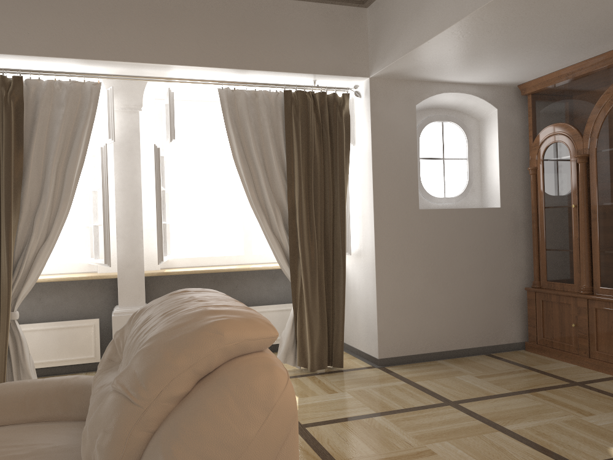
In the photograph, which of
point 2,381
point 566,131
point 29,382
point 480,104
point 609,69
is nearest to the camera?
point 29,382

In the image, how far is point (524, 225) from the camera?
15.8 ft

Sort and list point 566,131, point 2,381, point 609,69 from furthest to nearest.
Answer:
point 566,131 > point 609,69 > point 2,381

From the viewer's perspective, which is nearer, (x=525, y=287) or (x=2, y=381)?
(x=2, y=381)

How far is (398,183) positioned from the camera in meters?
4.41

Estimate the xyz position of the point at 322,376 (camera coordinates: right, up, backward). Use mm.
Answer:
(118, -1102, -4107)

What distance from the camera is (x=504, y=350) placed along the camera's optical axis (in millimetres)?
4728

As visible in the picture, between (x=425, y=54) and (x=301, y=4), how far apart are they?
107 cm

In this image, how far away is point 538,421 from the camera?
3040 millimetres

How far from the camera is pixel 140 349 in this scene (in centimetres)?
141

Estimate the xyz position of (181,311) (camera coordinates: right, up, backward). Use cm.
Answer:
(-37, -24, -160)

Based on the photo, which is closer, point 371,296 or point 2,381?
point 2,381

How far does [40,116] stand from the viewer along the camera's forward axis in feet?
12.2

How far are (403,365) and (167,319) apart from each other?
314 centimetres

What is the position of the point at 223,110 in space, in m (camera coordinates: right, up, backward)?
(-0.63, 0.91, -4.14)

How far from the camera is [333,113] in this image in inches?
172

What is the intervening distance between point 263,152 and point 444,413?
2294 millimetres

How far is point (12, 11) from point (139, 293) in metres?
2.14

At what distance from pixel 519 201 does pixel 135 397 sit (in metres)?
4.24

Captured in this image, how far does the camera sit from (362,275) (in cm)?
459

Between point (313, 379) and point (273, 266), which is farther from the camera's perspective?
point (273, 266)

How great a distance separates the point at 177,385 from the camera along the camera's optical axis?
4.29ft

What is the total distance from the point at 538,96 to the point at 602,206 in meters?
1.13
